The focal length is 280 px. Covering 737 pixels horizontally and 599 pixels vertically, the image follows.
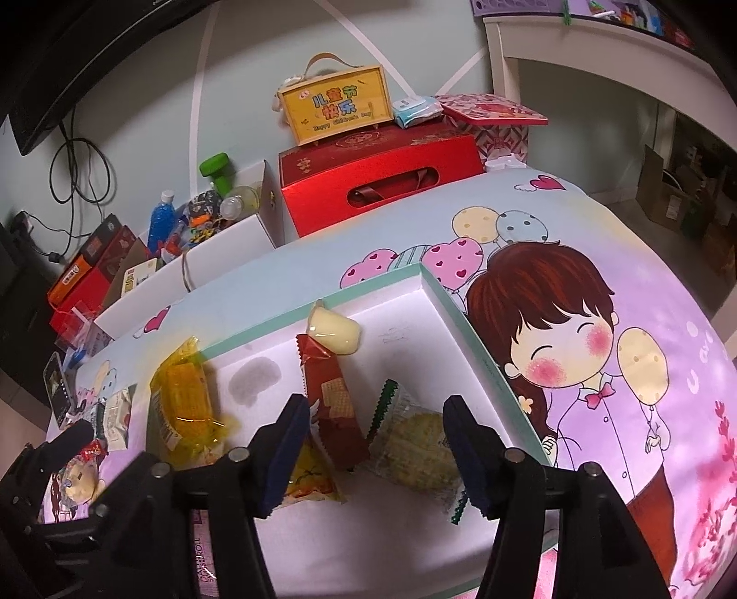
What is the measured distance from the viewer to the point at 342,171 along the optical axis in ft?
1.256

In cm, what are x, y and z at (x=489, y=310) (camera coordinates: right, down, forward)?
(9.7, -1.3, 22.3)

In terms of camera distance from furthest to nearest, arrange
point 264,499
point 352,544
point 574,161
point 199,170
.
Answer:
point 574,161, point 199,170, point 352,544, point 264,499

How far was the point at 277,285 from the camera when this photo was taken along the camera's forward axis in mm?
312

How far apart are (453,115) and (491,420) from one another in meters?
0.518

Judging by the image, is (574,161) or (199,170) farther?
(574,161)

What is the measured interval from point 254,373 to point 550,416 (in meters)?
0.244

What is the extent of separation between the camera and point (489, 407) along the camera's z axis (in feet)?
0.589

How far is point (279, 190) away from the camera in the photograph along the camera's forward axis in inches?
23.47

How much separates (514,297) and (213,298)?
34.7 cm

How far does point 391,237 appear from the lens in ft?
1.023

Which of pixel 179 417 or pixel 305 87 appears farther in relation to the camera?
pixel 305 87

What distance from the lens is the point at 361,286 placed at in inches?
9.53

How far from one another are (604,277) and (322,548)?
0.323 metres

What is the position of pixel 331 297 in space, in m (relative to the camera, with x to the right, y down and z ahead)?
(-0.036, -0.024, 0.241)

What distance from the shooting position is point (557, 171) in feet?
2.467

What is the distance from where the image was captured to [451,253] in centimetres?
27.0
